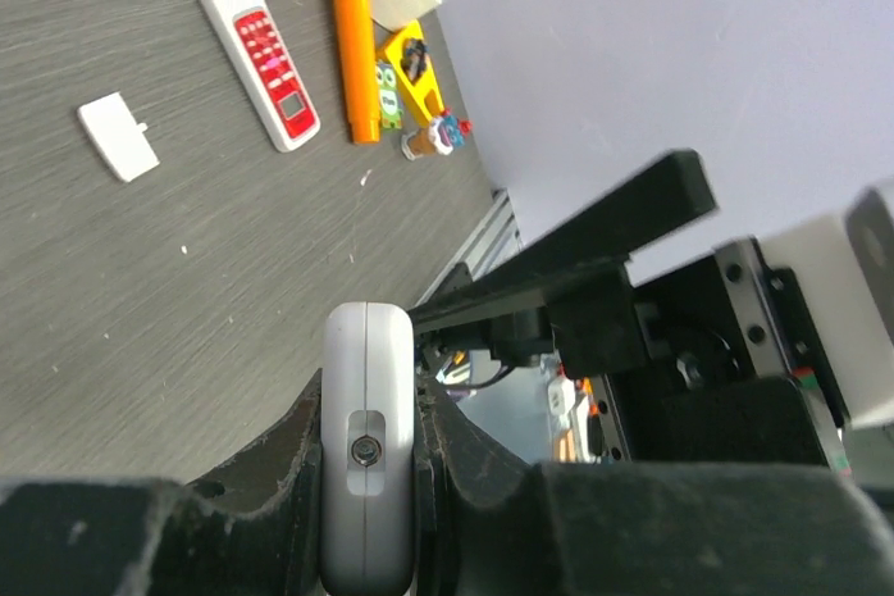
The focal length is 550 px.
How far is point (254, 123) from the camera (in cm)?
44.3
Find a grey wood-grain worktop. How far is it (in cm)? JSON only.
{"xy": [101, 295], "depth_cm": 33.2}
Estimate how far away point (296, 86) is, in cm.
46.1
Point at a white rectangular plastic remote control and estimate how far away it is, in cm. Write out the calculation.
Pixel: (368, 360)
Edge pixels: (323, 452), (411, 452)
Size in pixels = 411 - 323 = 88 px
Physical size ≈ 1.5 cm
Distance from the camera = focal length · physical size / size in pixels = 550 · 1.5 / 88 = 9.4 cm
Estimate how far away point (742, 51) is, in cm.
63.5
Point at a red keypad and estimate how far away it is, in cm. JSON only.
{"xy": [260, 66], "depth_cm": 42.9}
